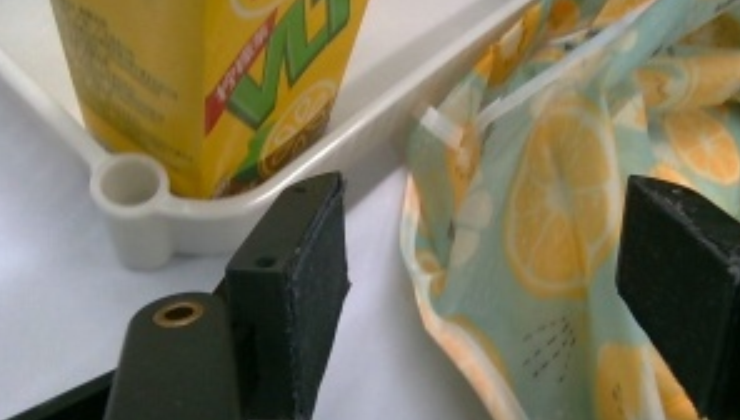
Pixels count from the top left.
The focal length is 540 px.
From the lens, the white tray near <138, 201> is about 5.6 inches away.
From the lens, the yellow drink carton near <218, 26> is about 3.9 inches away.
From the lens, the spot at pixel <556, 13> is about 8.8 inches away.
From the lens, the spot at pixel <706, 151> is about 9.9 inches away.
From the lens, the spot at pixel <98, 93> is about 5.2 inches away.
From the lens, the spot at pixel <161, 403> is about 2.2 inches away.
